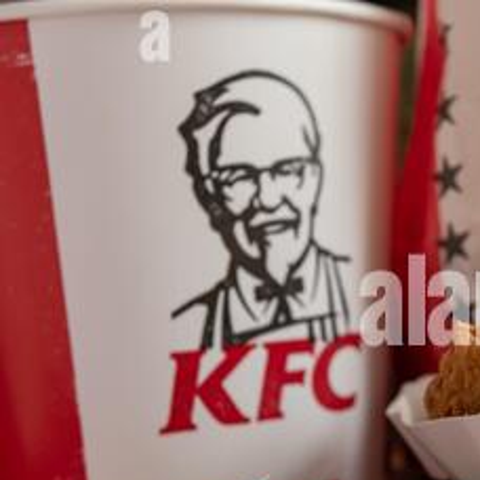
Prompt: Estimate how far the red kfc lettering located at (268, 386) lies from the kfc logo located at (262, 253) in the physical scene.
A) 7.7 centimetres B) 4.3 centimetres
Response: B

Prompt: Find the true width of the kfc logo located at (262, 253).
A) 25.6 centimetres B) 12.2 centimetres C) 5.8 centimetres
Response: C

Prompt: The kfc logo located at (262, 253) length?
A) 5.0 centimetres B) 11.0 centimetres
Response: B

